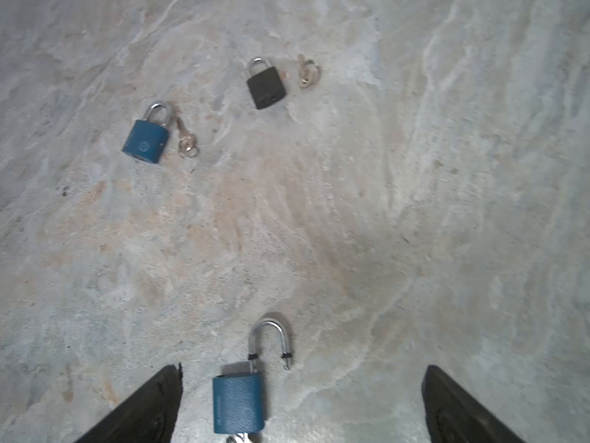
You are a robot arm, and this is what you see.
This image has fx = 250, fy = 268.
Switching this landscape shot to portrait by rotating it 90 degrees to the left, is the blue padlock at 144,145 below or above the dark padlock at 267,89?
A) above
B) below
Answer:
B
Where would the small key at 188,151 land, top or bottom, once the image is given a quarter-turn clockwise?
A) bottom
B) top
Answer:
B
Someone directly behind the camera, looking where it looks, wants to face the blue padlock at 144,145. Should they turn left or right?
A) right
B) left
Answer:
B
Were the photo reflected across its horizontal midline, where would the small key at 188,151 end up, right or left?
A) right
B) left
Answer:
B
